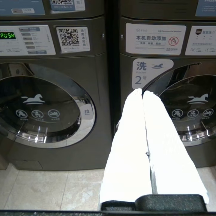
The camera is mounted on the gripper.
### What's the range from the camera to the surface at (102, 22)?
Approx. 65.7 cm.

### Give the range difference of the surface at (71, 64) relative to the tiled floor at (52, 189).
Approx. -52.2 cm.

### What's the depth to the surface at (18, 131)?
Approx. 105.4 cm.

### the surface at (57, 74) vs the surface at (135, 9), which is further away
The surface at (57, 74).

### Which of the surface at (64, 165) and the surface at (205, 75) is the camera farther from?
The surface at (64, 165).

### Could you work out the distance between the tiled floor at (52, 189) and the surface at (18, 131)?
Approx. 46.6 cm.

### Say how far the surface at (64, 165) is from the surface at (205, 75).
Approx. 99.1 cm.

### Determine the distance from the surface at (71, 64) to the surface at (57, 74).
Approx. 7.4 cm.

